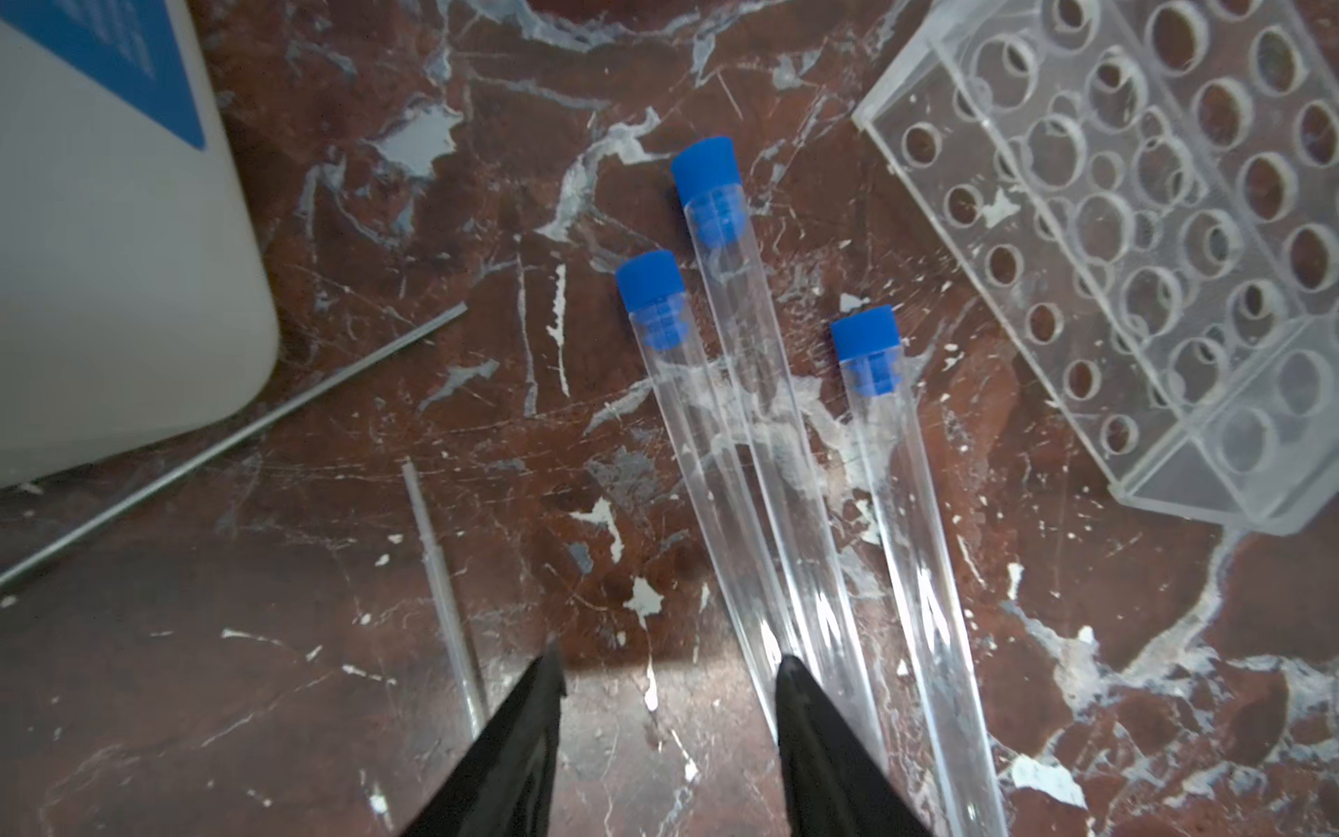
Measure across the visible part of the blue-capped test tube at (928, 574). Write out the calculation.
Physical size: about 1.8 cm
Edges: (893, 582), (951, 570)
Size in pixels = sqrt((951 - 893)^2 + (582 - 570)^2) = 59 px
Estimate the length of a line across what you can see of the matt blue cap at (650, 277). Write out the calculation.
Physical size: about 1.5 cm
Edges: (619, 290), (677, 267)
Size in pixels = sqrt((677 - 619)^2 + (290 - 267)^2) = 62 px
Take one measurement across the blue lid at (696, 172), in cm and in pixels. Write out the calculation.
Physical size: about 1.5 cm
Edges: (675, 181), (735, 156)
Size in pixels = sqrt((735 - 675)^2 + (181 - 156)^2) = 65 px
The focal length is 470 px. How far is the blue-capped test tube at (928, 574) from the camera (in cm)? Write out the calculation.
Depth = focal length * physical size / size in pixels = 470 * 1.8 / 59 = 14.3 cm
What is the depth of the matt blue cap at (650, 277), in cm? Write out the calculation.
Depth = focal length * physical size / size in pixels = 470 * 1.5 / 62 = 11.4 cm
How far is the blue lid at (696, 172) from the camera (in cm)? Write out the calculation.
Depth = focal length * physical size / size in pixels = 470 * 1.5 / 65 = 10.8 cm
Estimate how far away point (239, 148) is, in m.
0.114
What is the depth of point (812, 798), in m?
0.073
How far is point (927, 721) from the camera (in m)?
0.136
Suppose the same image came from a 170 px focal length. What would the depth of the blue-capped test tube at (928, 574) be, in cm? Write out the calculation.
Depth = focal length * physical size / size in pixels = 170 * 1.8 / 59 = 5.2 cm
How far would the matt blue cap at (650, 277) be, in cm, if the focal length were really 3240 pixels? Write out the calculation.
Depth = focal length * physical size / size in pixels = 3240 * 1.5 / 62 = 78.4 cm
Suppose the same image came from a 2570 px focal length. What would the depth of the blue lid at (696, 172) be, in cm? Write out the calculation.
Depth = focal length * physical size / size in pixels = 2570 * 1.5 / 65 = 59.3 cm
